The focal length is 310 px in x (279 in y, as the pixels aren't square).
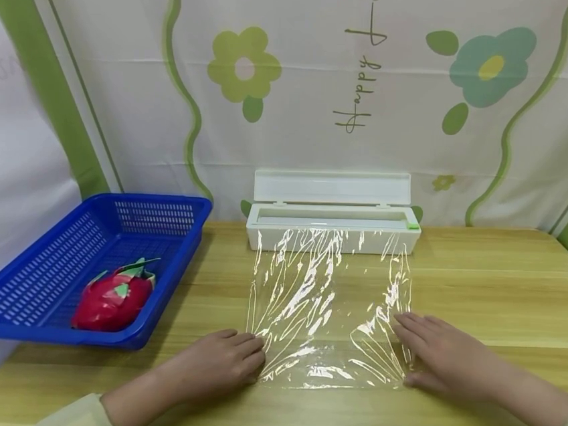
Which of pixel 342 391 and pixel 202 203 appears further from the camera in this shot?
pixel 202 203

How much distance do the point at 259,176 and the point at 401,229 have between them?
1.043ft

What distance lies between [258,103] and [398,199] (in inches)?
14.18

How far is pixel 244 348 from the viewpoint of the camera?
0.416m

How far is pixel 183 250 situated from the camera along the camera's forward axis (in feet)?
1.768

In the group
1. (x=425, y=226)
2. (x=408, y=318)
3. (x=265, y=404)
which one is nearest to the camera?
(x=265, y=404)

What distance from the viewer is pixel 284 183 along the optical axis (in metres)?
0.678

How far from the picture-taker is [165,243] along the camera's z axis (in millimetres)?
685

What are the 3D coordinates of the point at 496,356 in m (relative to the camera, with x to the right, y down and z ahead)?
(0.254, 0.191, 0.361)

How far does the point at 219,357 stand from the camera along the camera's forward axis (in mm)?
385

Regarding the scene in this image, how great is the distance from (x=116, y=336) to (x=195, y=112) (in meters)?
0.442

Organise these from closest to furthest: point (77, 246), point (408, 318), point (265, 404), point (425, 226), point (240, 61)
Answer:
point (265, 404), point (408, 318), point (240, 61), point (77, 246), point (425, 226)

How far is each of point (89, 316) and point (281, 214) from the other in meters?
0.386

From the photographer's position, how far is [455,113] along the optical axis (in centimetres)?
56.1

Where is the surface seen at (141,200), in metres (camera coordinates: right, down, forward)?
(-0.307, -0.030, 0.680)

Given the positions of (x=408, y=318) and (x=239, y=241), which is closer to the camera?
(x=408, y=318)

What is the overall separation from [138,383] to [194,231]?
0.285m

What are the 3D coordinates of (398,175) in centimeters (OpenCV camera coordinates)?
(24.6, -9.0, 66.2)

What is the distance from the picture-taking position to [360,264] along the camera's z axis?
0.564 meters

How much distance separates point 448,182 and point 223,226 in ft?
1.681

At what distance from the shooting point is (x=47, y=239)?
0.559 meters

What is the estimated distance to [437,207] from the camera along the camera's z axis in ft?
2.304

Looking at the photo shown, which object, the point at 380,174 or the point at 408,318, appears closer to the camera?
the point at 408,318
